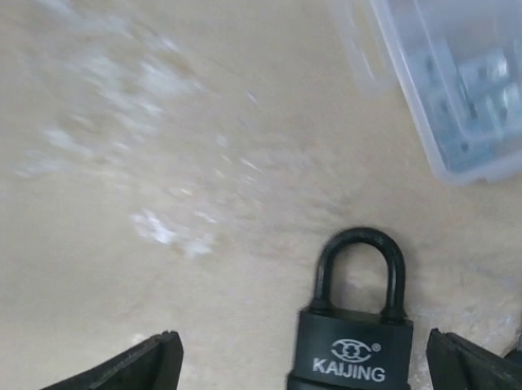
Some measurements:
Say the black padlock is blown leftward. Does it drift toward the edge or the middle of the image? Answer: the middle
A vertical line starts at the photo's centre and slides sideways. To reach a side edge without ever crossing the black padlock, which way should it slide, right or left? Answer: left
